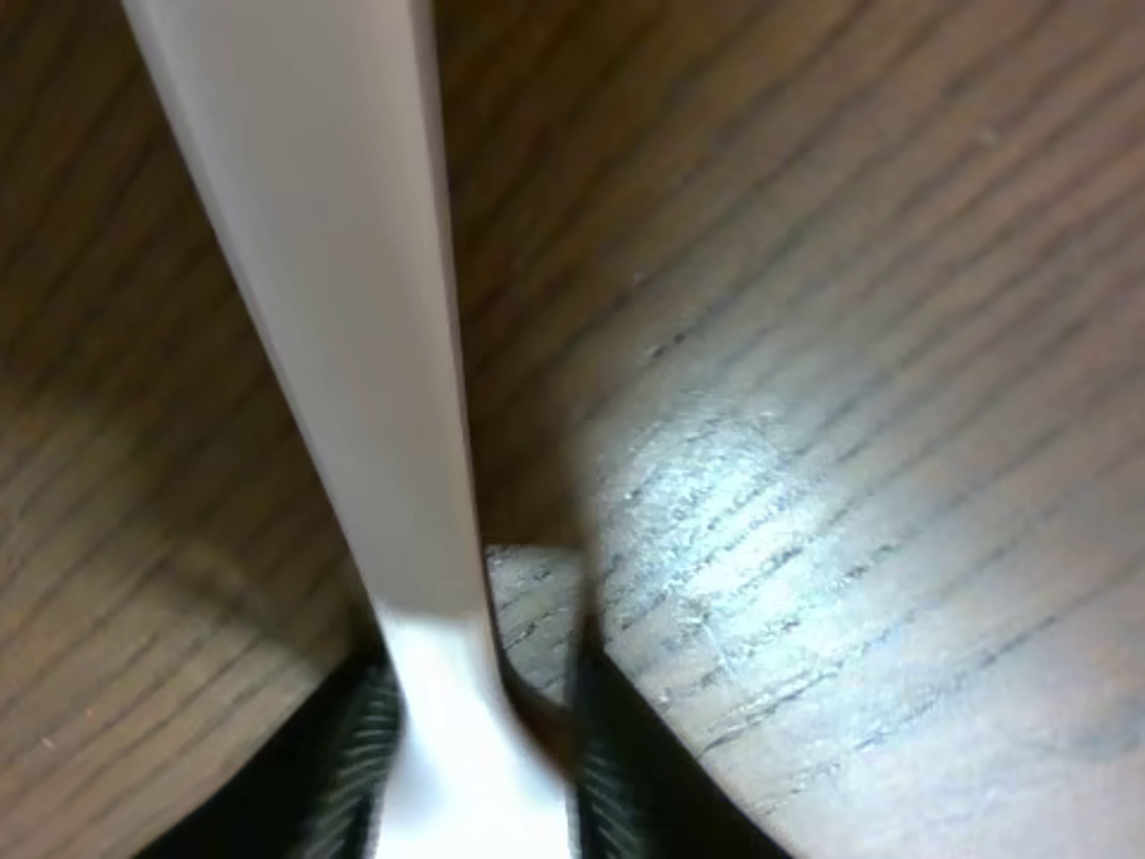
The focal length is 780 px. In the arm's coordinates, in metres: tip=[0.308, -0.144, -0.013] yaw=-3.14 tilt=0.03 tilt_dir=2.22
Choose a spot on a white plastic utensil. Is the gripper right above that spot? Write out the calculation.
White plastic utensil: at (294, 79)
Spot straight below the gripper: (473, 700)
Offset right in the picture: about -0.015 m
Offset up in the picture: about 0.070 m
Picture right, in the arm's axes = (cos(yaw), sin(yaw)) = (cos(-3.14), sin(-3.14)) = (-1.000, -0.002)
Picture up, in the arm's axes = (-sin(yaw), cos(yaw)) = (0.002, -1.000)
Move = offset right * picture right + offset up * picture up = -0.015 * (-1.000, -0.002) + 0.070 * (0.002, -1.000) = (0.015, -0.070) m
New position = tip + move = (0.308, -0.144) + (0.015, -0.070) = (0.323, -0.214) m
Distance to move = sqrt(0.015^2 + (-0.070)^2) = 0.072 m
Lined up (within 0.02 m)? 0.072 >= 0.02, so no
